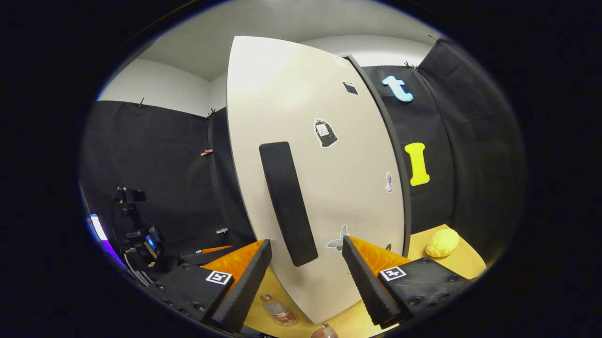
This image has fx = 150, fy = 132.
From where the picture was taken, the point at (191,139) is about 104.2 centimetres away.
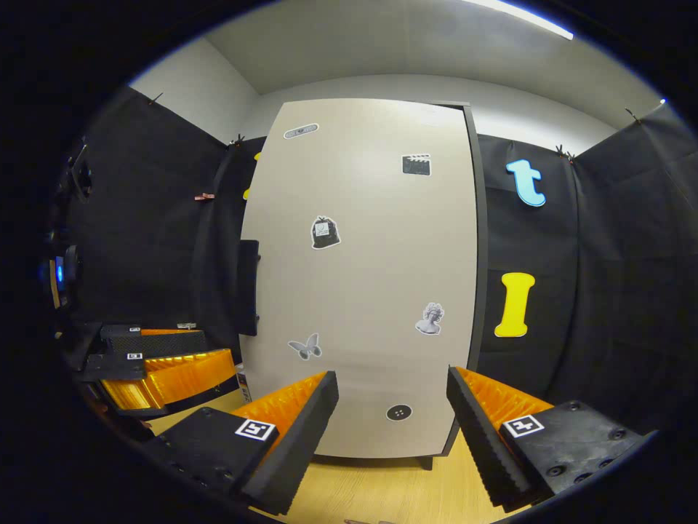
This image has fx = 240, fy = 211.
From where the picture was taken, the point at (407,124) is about 34.4 centimetres away.
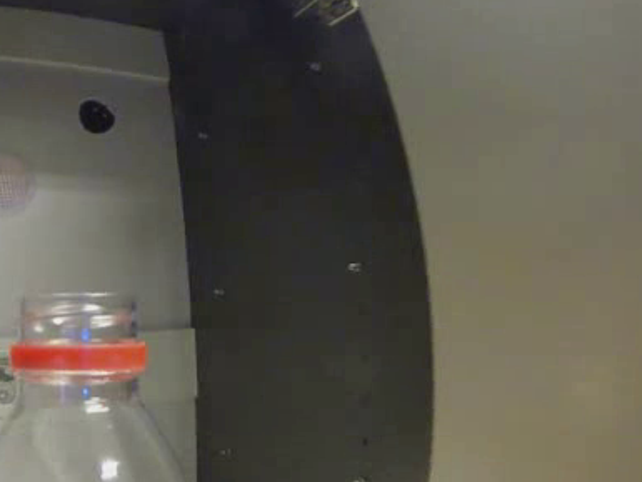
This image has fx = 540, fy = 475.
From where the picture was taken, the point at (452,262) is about 30.6 centimetres away.
